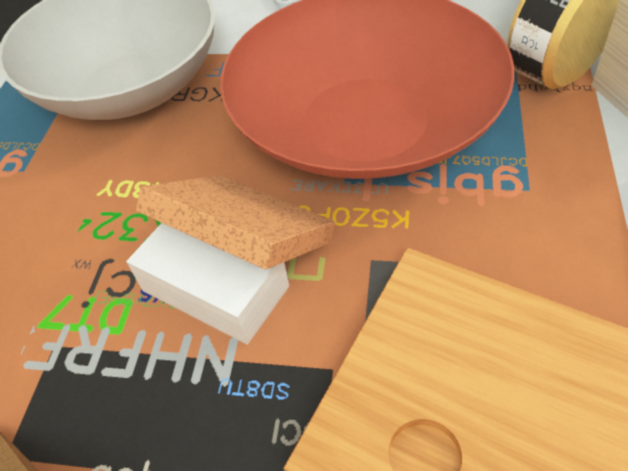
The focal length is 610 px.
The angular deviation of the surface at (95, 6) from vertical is 28 degrees.
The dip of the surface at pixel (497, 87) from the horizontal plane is 51 degrees.
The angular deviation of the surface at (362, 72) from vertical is 61 degrees.
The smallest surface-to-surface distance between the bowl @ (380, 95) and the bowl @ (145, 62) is 0.8 in.
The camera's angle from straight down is 39 degrees.
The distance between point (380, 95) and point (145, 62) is 7.3 in.
